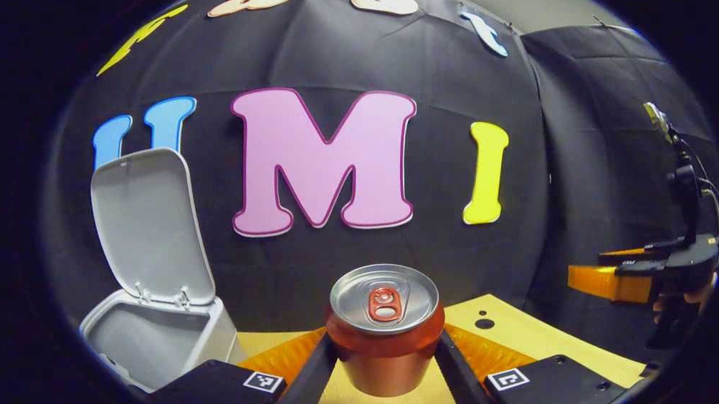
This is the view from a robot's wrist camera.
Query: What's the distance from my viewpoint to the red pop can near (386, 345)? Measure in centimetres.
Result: 8.3 cm
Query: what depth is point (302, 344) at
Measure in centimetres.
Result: 10.2 cm
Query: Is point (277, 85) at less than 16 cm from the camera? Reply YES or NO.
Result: NO
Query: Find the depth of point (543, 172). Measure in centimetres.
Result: 56.6 cm
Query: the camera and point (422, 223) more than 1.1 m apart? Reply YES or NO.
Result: NO
